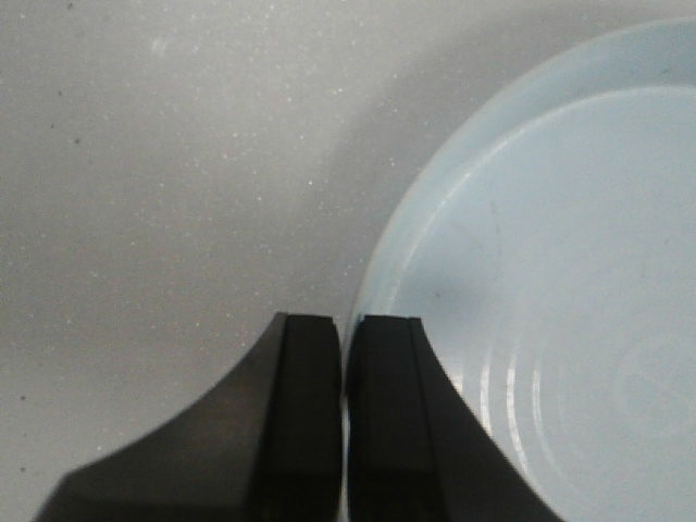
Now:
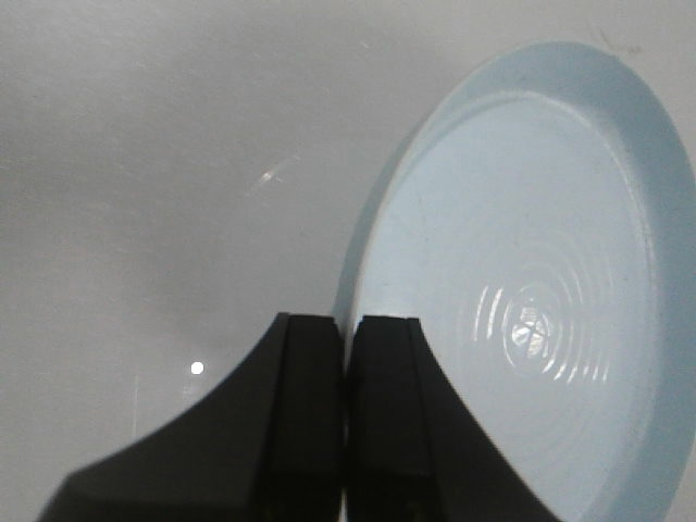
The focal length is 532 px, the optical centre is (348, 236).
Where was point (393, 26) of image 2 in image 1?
out of view
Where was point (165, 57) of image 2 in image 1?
out of view
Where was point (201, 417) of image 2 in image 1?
on the gripper
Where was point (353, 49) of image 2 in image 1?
out of view
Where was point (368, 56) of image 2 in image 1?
out of view
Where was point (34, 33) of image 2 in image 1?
out of view
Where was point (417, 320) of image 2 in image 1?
moved
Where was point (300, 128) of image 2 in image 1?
out of view
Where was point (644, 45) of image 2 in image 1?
out of view
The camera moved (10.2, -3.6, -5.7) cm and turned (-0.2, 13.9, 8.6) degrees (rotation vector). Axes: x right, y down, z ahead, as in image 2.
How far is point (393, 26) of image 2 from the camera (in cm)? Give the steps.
Match in image 1: out of view, so can't triangulate
Estimated depth ≈ 24.7 cm
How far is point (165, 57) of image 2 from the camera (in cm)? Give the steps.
Match in image 1: out of view, so can't triangulate
Estimated depth ≈ 21.1 cm
